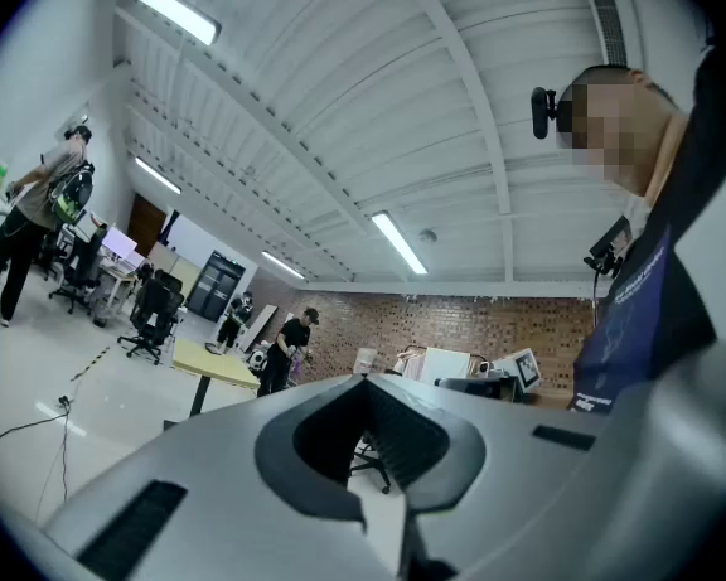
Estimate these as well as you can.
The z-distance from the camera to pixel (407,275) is 3450 mm.
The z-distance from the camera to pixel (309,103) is 1260 mm.
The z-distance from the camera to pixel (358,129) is 1419 mm.
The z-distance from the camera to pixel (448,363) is 2090 mm.
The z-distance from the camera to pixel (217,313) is 5801 mm.
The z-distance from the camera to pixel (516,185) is 1387 mm.
